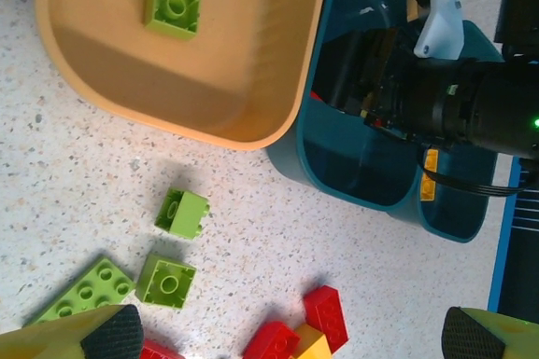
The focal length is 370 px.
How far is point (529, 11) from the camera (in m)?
0.189
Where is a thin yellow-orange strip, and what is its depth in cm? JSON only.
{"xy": [428, 190], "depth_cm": 45.2}
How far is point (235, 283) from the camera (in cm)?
32.0
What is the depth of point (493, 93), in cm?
21.6
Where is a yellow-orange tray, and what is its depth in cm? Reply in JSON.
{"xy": [222, 80], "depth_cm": 29.4}
